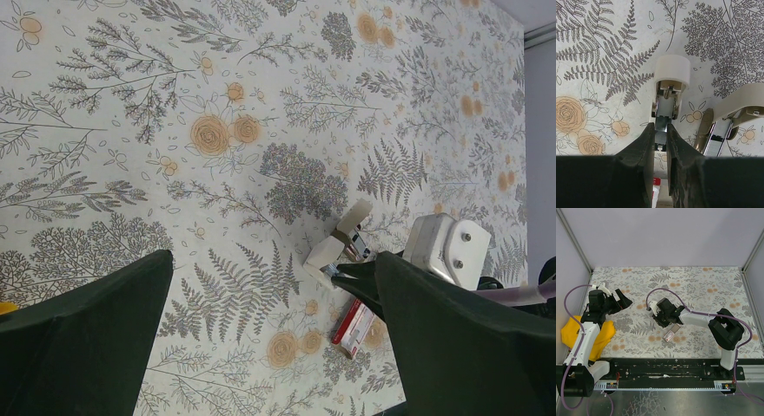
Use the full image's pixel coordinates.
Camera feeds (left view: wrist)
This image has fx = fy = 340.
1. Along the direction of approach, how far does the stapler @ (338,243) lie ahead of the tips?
Roughly 10.1 cm ahead of the tips.
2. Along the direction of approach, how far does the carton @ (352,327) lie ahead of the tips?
Roughly 6.9 cm ahead of the tips.
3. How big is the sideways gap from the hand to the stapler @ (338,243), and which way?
Something like 5.9 cm to the right.
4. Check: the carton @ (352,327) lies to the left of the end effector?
No
